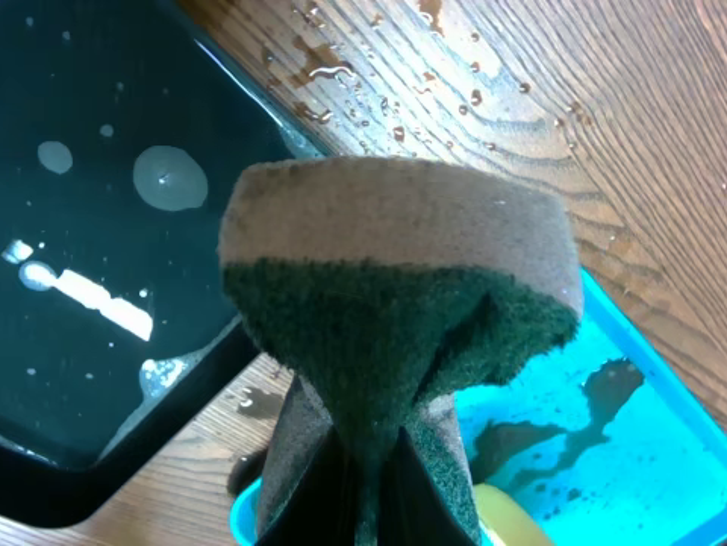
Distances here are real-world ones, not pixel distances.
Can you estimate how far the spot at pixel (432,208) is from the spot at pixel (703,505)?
It's about 54.2 cm.
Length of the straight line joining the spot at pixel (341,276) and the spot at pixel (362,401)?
That's roughly 2.0 cm.
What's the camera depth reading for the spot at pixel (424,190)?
About 6.7 cm from the camera.
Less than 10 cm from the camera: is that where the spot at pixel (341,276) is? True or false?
true
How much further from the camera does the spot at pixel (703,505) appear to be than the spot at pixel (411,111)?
The spot at pixel (703,505) sits 20.7 cm further back.
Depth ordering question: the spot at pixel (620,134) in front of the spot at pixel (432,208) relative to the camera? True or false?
false
